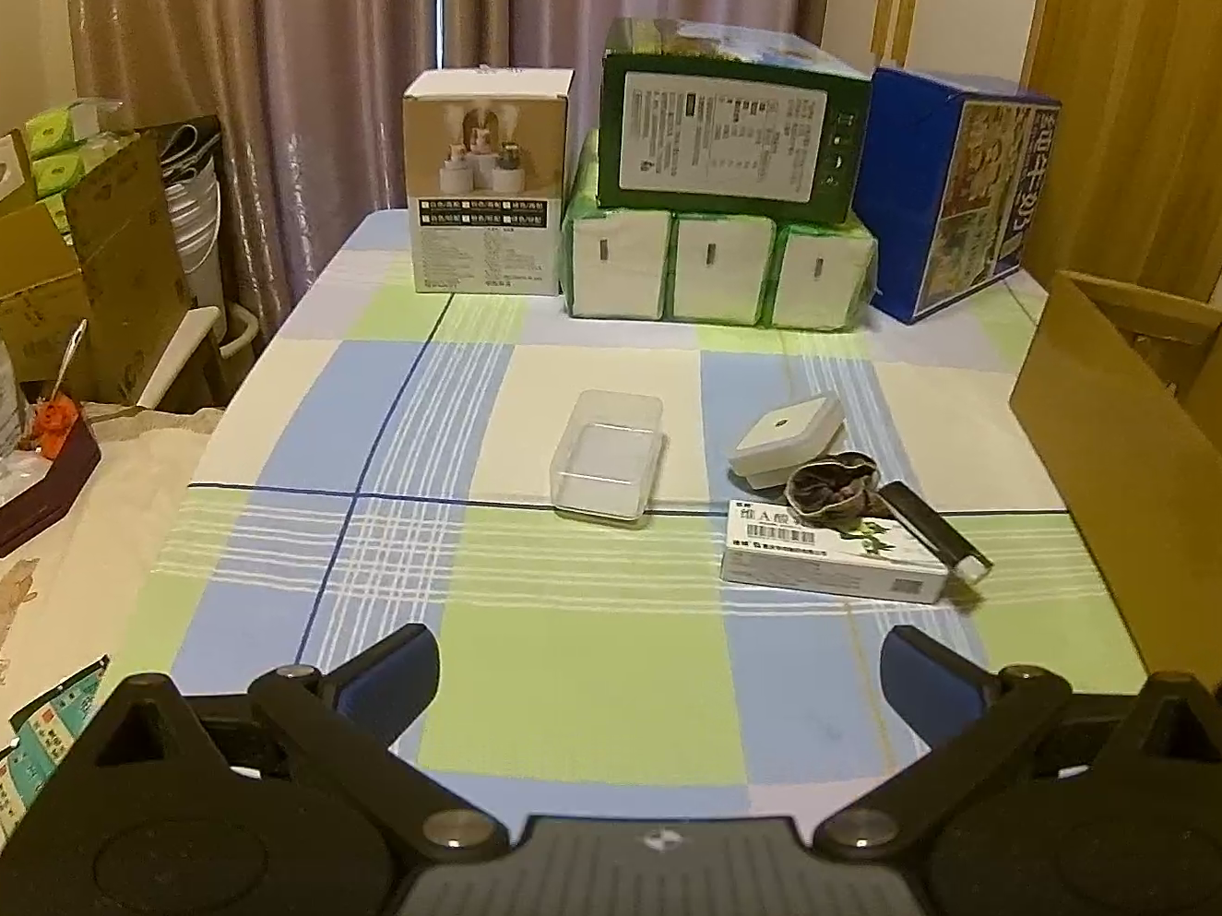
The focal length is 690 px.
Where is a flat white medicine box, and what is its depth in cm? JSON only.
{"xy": [832, 562], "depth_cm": 36.0}
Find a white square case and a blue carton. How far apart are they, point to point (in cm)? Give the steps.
White square case: pixel (786, 437), depth: about 39.6 cm
Blue carton: pixel (956, 193), depth: about 54.0 cm
Difference across the image: about 29.5 cm
Depth difference = 54.0 - 39.6 = 14.4 cm
Straight-line distance = sqrt(difference across the image^2 + depth difference^2) = sqrt(29.5^2 + 14.4^2) = 32.8 cm
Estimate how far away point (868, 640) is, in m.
0.35
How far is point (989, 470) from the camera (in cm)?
46.4
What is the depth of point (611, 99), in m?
0.45
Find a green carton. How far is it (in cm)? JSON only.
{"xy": [730, 124], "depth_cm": 46.6}
